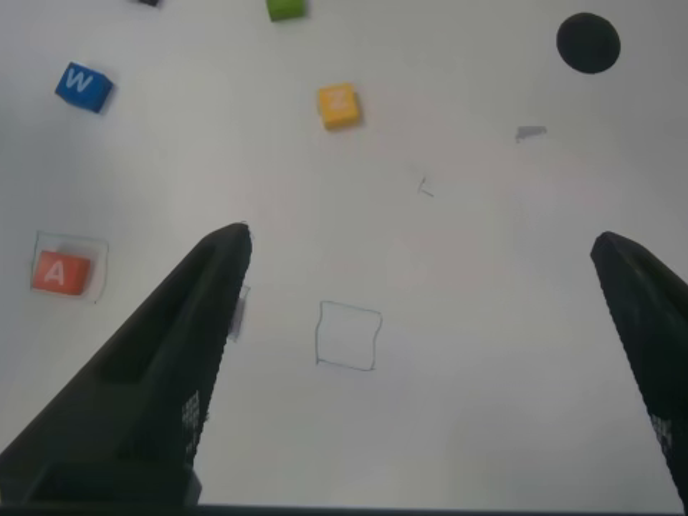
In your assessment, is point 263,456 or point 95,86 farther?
point 95,86

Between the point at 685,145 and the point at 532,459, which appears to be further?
the point at 685,145

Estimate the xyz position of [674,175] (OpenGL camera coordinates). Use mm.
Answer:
(290, 73, -382)

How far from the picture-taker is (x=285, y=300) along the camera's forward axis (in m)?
0.379

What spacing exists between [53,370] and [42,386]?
0.55 inches

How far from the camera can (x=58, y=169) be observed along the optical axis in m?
0.399

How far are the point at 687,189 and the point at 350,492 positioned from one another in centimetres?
38.1

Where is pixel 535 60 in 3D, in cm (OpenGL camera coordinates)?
(17.0, 17.5, -40.0)

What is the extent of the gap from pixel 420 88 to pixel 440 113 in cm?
2.9

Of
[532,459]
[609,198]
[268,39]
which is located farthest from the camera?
[268,39]

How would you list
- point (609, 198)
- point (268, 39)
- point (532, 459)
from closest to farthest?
point (532, 459), point (609, 198), point (268, 39)

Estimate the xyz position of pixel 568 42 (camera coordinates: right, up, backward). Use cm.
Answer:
(20.2, 19.4, -40.1)

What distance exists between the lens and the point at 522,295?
373 millimetres

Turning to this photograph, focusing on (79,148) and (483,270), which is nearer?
(483,270)

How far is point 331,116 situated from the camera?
382 mm

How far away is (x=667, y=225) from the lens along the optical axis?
0.376 metres

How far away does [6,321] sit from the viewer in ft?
1.257

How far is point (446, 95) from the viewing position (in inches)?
15.69

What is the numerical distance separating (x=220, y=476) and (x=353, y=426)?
0.108 m

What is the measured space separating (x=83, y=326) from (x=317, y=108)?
0.841 feet

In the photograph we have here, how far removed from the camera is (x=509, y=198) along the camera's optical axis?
384mm

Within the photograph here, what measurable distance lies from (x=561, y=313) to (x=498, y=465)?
13.2cm

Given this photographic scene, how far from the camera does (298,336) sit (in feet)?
1.229
